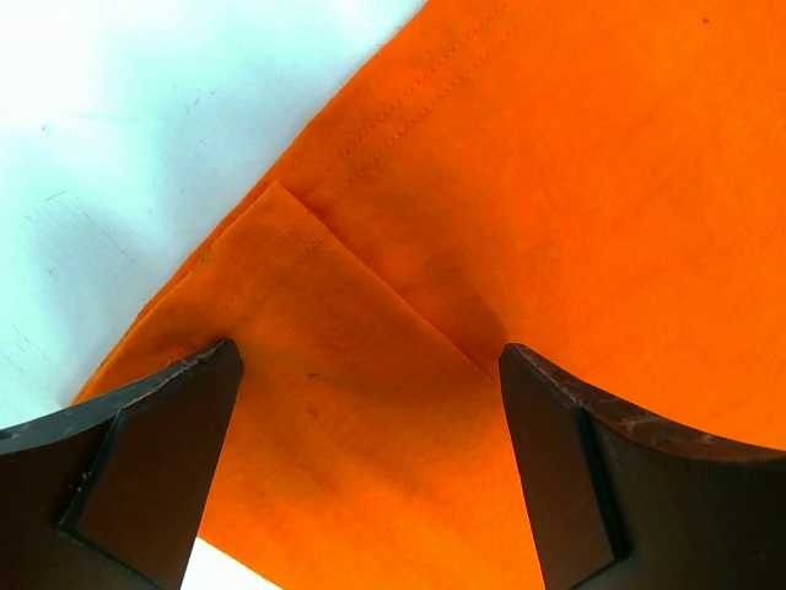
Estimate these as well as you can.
Measured along the approach axis, the fingertips are short of the orange cloth at (553,175) by 37mm.
The left/right gap between the gripper fingers and the orange cloth at (553,175) measures 55mm right.
